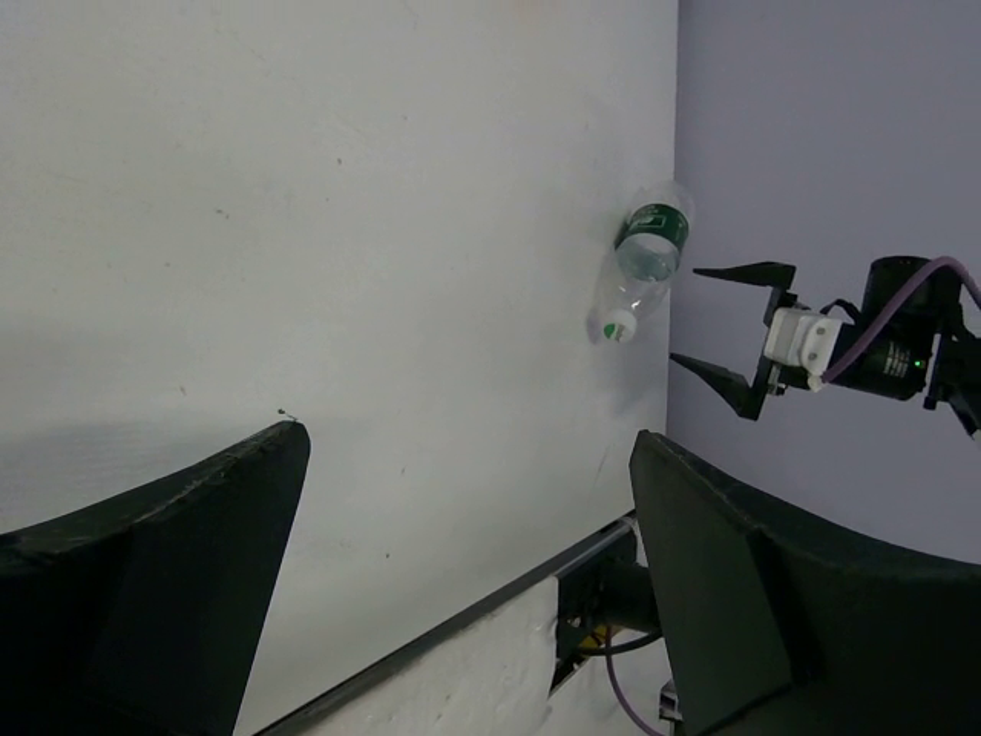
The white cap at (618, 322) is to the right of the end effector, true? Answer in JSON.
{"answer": true}
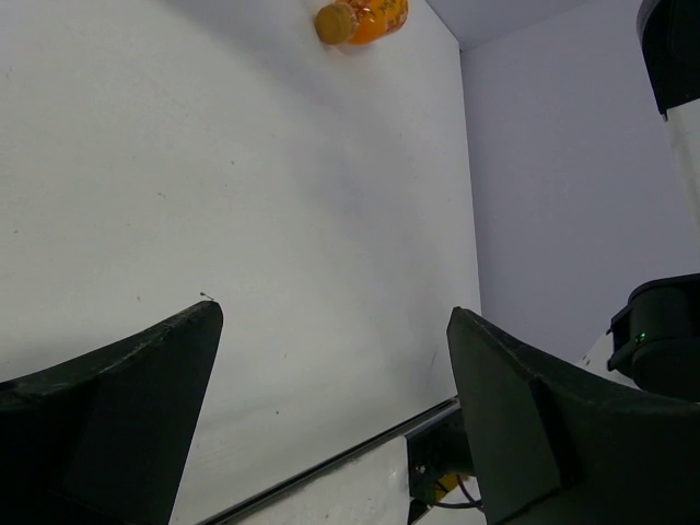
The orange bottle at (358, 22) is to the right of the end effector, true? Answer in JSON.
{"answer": true}
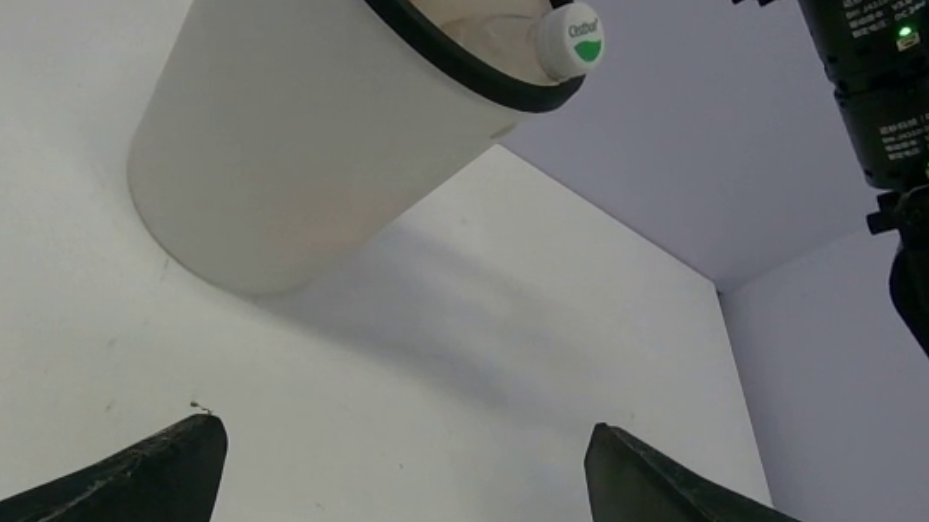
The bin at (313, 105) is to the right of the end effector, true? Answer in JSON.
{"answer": false}
